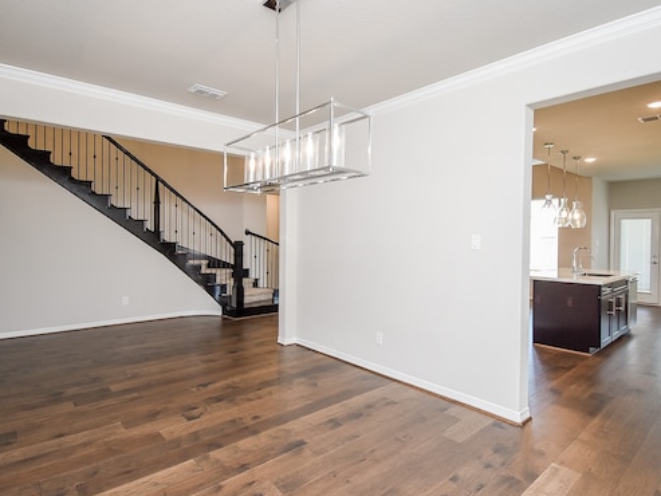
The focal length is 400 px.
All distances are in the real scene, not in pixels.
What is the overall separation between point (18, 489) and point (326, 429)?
1.79 m

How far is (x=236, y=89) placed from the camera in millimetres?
3675

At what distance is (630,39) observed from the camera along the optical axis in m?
2.45

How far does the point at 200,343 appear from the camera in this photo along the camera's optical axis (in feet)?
17.1

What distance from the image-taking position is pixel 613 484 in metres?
2.25

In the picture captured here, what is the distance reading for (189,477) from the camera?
230 cm

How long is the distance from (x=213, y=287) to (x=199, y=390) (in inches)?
124

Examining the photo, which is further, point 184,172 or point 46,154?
point 184,172

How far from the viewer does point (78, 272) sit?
5905 mm

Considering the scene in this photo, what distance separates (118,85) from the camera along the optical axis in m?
3.62

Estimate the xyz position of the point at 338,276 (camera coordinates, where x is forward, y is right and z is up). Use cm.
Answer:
(457, 9, -33)

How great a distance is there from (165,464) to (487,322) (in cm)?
246

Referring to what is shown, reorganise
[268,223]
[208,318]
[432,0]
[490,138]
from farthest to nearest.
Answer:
[268,223] → [208,318] → [490,138] → [432,0]

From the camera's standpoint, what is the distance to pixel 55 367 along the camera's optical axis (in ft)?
13.7

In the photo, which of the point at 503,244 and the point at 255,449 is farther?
the point at 503,244

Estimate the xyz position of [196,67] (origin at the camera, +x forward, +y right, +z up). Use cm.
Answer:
(322, -106, 143)

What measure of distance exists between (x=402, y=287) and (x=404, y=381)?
887 millimetres

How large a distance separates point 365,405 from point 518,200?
2011mm

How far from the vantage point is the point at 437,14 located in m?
2.40

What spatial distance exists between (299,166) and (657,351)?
522cm

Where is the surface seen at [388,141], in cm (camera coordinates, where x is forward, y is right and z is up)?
(400, 57, 105)

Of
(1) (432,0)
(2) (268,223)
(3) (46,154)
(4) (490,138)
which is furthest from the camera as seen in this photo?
(2) (268,223)

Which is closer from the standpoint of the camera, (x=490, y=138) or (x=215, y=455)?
(x=215, y=455)
